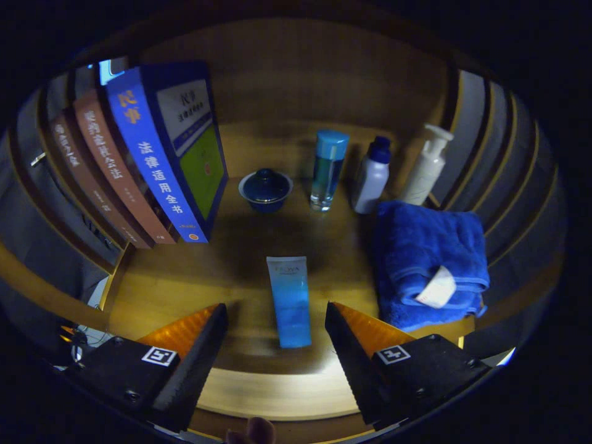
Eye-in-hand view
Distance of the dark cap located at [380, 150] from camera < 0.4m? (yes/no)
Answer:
yes
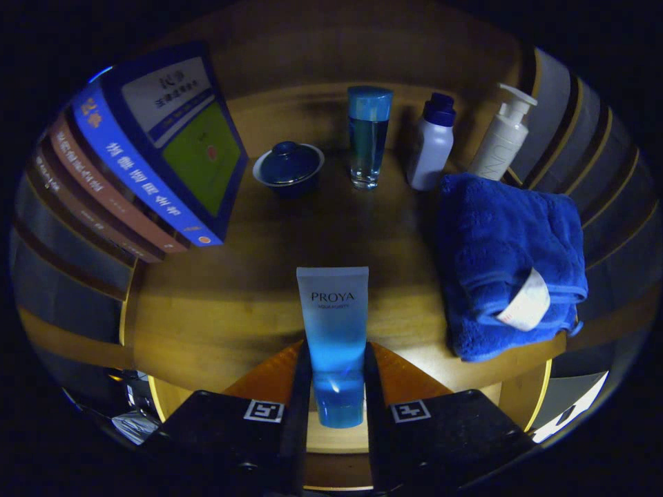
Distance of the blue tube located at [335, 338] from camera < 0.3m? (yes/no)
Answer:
yes
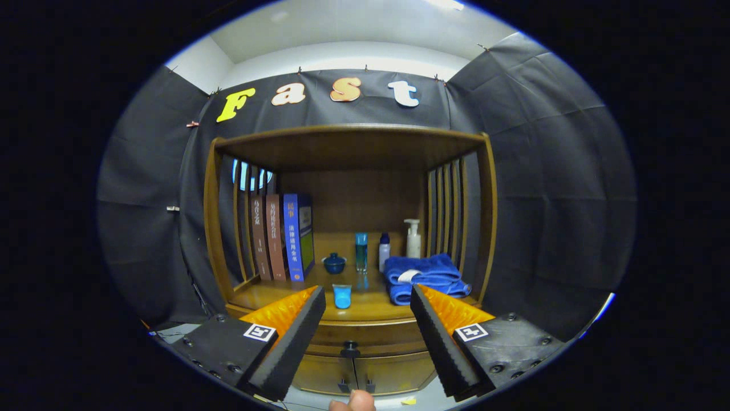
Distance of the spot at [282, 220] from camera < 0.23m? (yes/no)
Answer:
no
